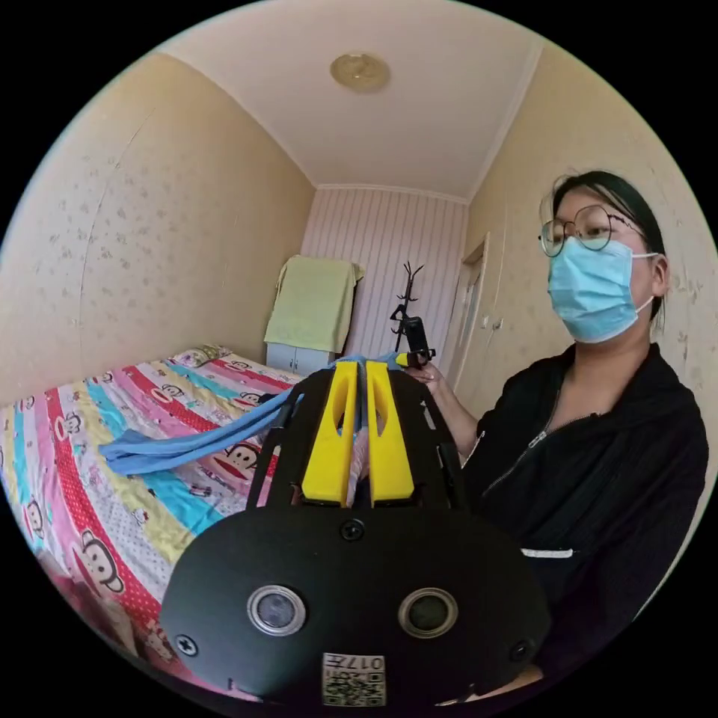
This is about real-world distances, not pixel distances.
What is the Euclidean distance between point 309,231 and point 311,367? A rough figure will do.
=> ~2.2 metres
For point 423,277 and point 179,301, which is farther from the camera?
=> Point 423,277
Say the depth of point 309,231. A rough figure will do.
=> ~2.9 metres
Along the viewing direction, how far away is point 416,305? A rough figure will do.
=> ~2.9 metres
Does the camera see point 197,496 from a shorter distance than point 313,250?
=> Yes
